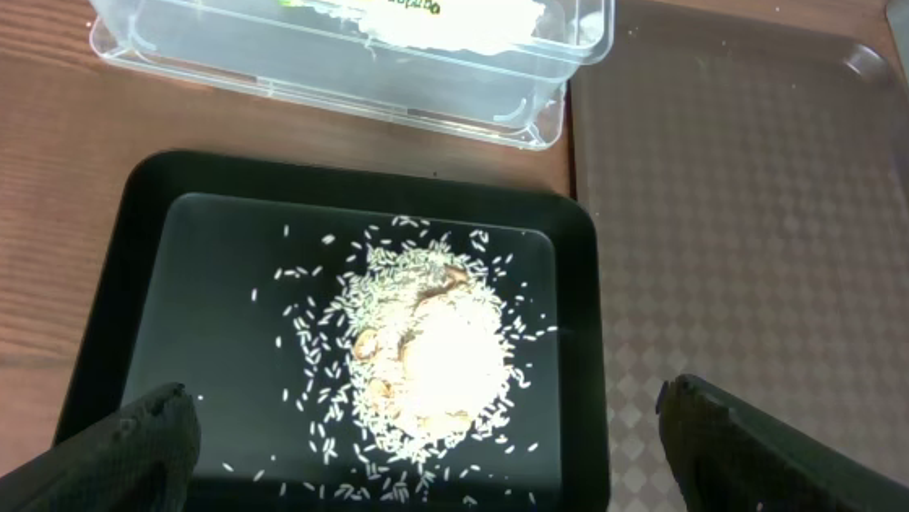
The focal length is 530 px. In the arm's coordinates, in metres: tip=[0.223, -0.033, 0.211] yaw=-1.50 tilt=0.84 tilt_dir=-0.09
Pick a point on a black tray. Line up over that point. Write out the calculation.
Black tray: pixel (180, 327)
Going straight down, the gripper lands at: (352, 420)
Error right in the picture ≈ -0.101 m
Error up in the picture ≈ 0.048 m
Picture right, in the arm's axes = (cos(yaw), sin(yaw)) = (cos(-1.50), sin(-1.50)) = (0.071, -0.997)
Picture up, in the arm's axes = (-sin(yaw), cos(yaw)) = (0.997, 0.071)
Move = error right * picture right + error up * picture up = -0.101 * (0.071, -0.997) + 0.048 * (0.997, 0.071) = (0.041, 0.104) m
Target = tip + move = (0.223, -0.033) + (0.041, 0.104) = (0.264, 0.071) m
Distance to move = sqrt(0.041^2 + 0.104^2) = 0.112 m
Lined up before moving (within 0.02 m)? 0.112 >= 0.02, so no
